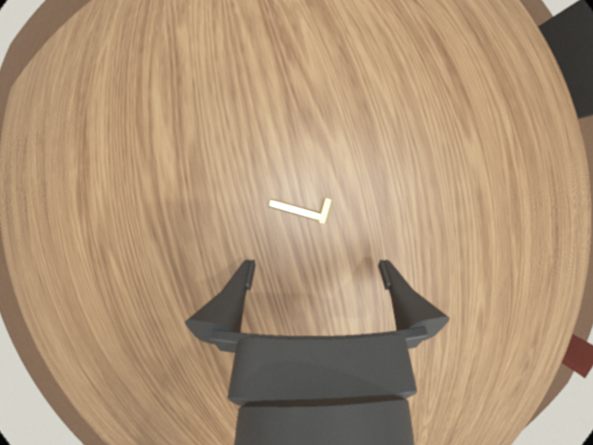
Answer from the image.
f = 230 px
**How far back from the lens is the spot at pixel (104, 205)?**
15.3 centimeters.

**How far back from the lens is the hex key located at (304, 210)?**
14.9 centimeters.

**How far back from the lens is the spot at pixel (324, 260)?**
15.7 centimeters.

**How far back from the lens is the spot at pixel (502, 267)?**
16.0 centimeters.

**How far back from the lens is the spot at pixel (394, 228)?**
15.6 centimeters.

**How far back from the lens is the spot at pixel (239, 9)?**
13.8 centimeters.

